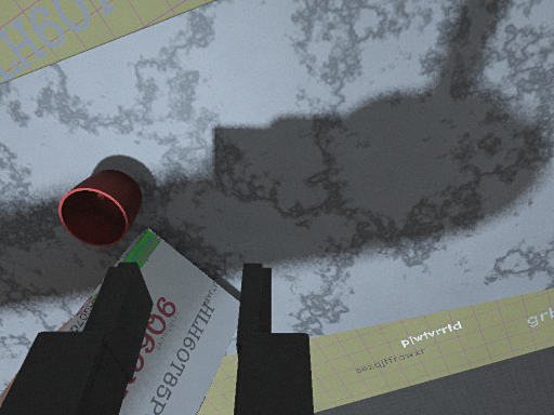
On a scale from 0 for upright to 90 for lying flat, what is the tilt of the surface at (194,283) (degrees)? 24°
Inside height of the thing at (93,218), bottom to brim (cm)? 2.5cm
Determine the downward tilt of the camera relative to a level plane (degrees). 61°
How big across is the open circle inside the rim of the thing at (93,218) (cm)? 3.1cm
